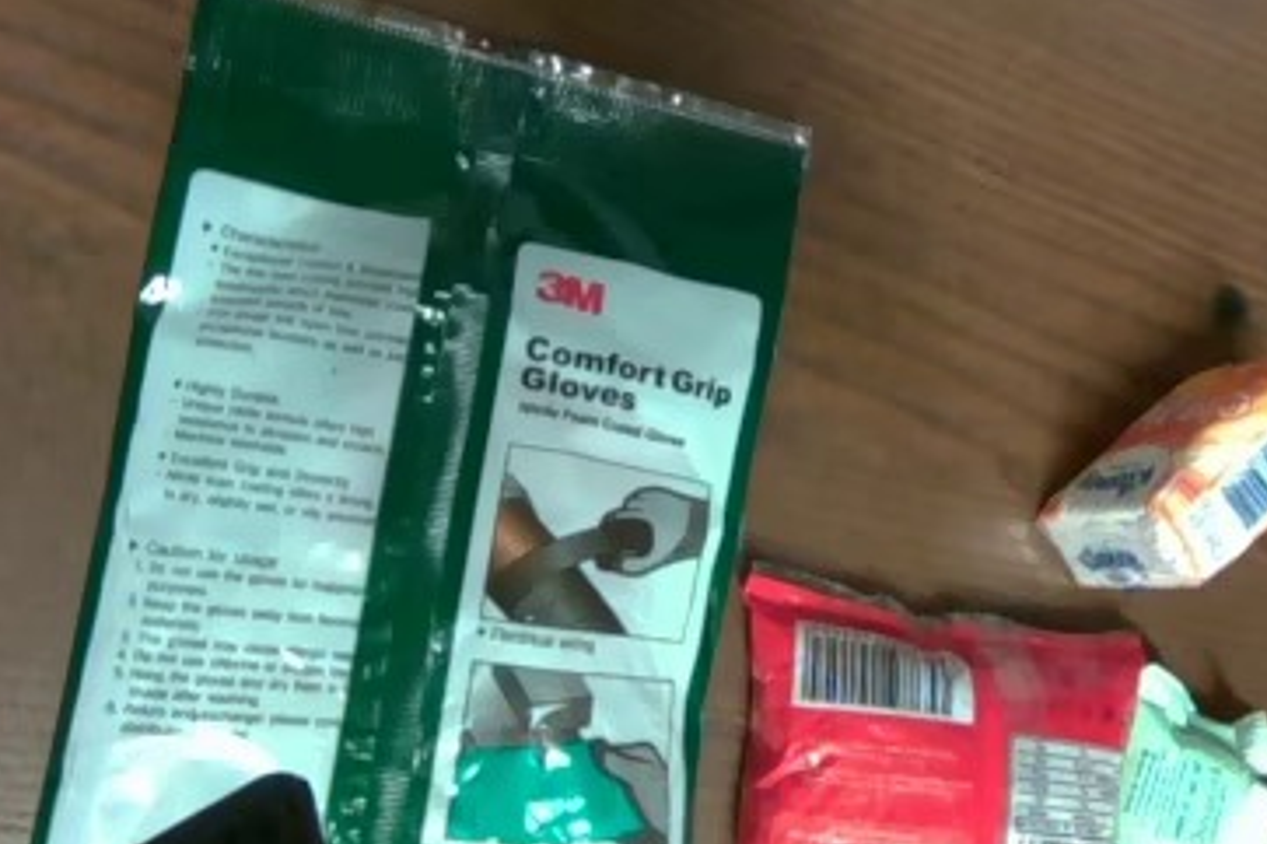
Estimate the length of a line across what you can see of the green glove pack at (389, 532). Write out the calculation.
Physical size ≈ 13.3 cm
Edge pixels: (109, 478), (721, 596)
Apparent size = √((721 − 109)² + (596 − 478)²) = 623 px
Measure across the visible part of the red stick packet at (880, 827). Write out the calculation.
Physical size ≈ 9.0 cm
Edge pixels: (743, 819), (1110, 841)
Apparent size = √((1110 − 743)² + (841 − 819)²) = 368 px
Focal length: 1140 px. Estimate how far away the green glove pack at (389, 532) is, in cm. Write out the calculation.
Depth = focal length × physical size ÷ apparent size = 1140 × 13.3 ÷ 623 = 24.3 cm
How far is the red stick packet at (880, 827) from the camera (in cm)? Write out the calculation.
Depth = focal length × physical size ÷ apparent size = 1140 × 9.0 ÷ 368 = 27.9 cm
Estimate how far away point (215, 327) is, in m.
0.238
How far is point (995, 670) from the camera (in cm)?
28.0
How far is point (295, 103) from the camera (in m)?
0.244
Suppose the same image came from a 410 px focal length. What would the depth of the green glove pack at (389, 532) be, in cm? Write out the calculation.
Depth = focal length × physical size ÷ apparent size = 410 × 13.3 ÷ 623 = 8.8 cm
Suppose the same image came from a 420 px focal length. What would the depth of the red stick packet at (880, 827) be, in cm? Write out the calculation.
Depth = focal length × physical size ÷ apparent size = 420 × 9.0 ÷ 368 = 10.3 cm
